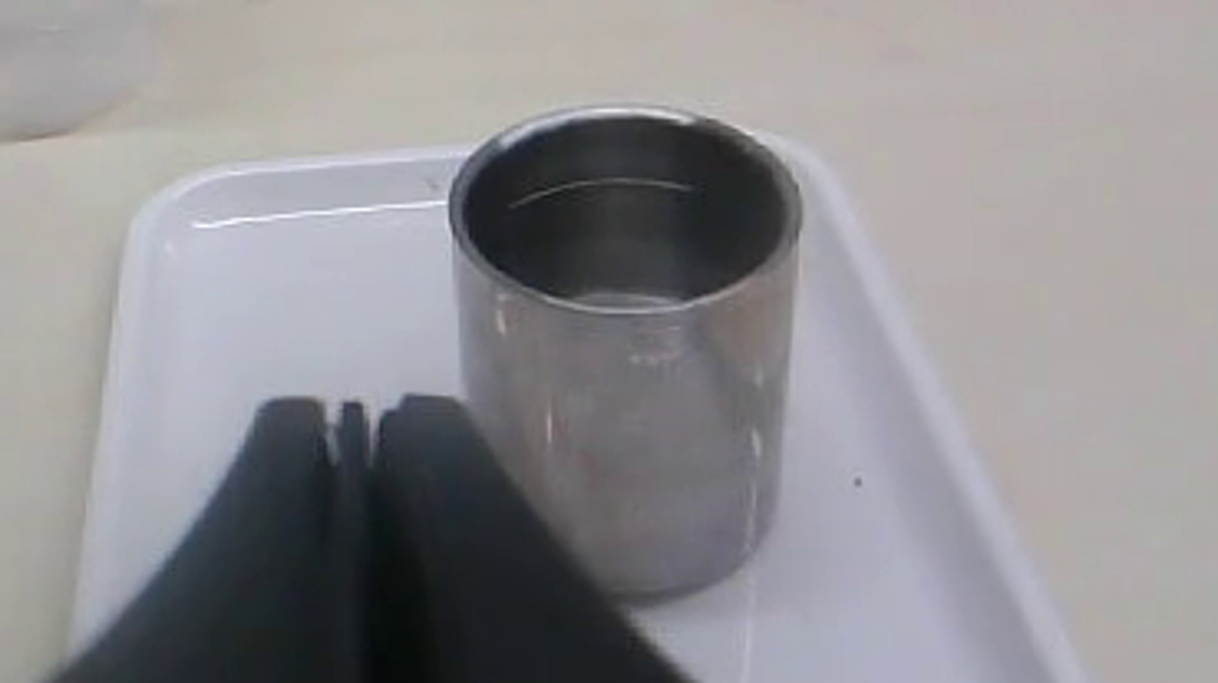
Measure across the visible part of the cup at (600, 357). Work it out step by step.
Real size ≈ 6.6 cm
Endpoints: (463, 357), (790, 357)
Size in pixels = 790 - 463 = 327 px
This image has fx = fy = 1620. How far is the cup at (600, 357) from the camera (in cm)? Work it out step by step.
Distance from the camera = focal length · real size / size in pixels = 1620 · 6.6 / 327 = 32.7 cm
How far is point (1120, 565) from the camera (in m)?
0.335
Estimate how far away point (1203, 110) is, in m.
0.472
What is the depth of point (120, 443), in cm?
37.8
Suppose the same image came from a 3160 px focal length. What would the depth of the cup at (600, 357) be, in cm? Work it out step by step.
Distance from the camera = focal length · real size / size in pixels = 3160 · 6.6 / 327 = 63.8 cm
